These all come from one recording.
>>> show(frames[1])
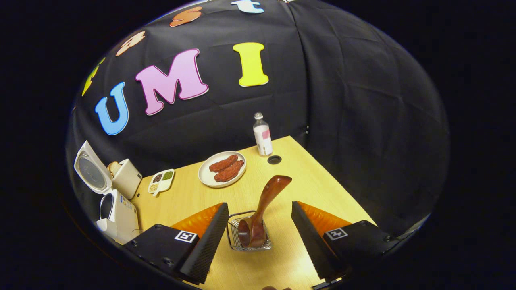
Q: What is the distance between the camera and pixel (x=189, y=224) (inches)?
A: 3.3 inches
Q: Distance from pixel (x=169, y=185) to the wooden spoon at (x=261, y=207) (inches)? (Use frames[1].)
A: 19.2 inches
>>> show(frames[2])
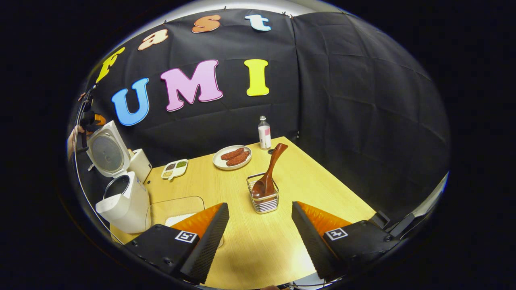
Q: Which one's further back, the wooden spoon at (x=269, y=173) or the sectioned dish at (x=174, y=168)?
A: the sectioned dish
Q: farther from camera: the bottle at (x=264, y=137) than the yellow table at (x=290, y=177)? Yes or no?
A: yes
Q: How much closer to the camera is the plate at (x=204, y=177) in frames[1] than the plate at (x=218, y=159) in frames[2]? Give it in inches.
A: 6.9 inches
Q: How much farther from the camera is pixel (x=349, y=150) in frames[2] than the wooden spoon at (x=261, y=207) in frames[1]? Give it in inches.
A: 20.0 inches
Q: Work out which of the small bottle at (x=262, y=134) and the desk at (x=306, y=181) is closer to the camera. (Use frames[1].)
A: the desk
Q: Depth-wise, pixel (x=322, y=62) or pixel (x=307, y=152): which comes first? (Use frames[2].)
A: pixel (x=322, y=62)
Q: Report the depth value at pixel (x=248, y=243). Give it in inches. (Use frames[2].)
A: 9.8 inches
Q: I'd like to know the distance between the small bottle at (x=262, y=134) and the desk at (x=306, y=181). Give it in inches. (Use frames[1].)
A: 9.6 inches
